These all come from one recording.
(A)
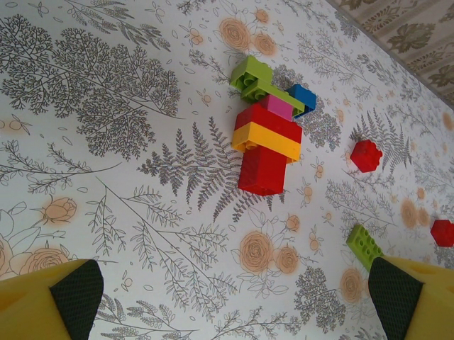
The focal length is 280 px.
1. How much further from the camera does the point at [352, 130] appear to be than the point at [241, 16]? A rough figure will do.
Around 0.07 meters, I think.
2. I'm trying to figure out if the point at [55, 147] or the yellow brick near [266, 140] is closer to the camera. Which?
That would be the point at [55, 147].
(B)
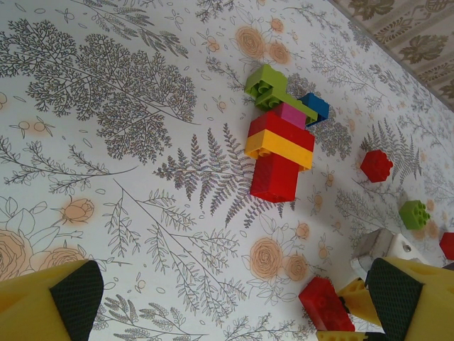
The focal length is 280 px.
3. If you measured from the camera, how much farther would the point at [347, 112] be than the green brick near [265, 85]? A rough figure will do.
About 0.10 meters.
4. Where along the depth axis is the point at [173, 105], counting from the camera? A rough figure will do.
I'd say 0.26 meters.
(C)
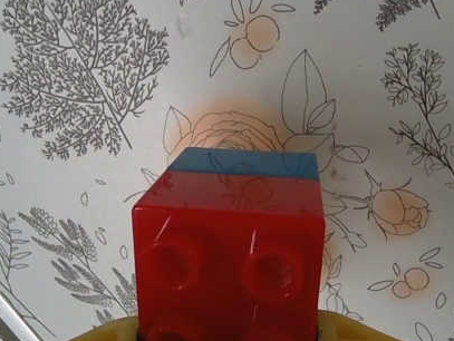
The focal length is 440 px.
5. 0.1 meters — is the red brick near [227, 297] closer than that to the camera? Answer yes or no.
yes
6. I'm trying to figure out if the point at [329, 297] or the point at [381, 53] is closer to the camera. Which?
I'd say the point at [381, 53].
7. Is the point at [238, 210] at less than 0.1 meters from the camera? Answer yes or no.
yes
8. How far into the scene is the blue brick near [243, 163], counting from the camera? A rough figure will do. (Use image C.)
About 0.10 meters from the camera.
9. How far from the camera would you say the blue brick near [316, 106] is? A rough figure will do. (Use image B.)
0.31 meters or so.
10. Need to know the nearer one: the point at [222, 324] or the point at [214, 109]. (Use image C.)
That would be the point at [222, 324].
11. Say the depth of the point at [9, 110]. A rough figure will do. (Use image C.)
About 0.15 meters from the camera.
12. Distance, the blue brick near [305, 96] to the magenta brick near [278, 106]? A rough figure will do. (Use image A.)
About 0.04 meters, straight-line.
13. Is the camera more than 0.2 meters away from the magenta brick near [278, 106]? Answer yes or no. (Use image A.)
yes
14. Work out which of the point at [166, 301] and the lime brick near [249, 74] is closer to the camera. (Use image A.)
The nearer one is the point at [166, 301].
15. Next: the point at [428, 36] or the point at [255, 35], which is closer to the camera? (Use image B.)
That would be the point at [255, 35].
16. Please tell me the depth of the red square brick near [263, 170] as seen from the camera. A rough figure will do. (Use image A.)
It's about 0.26 meters away.
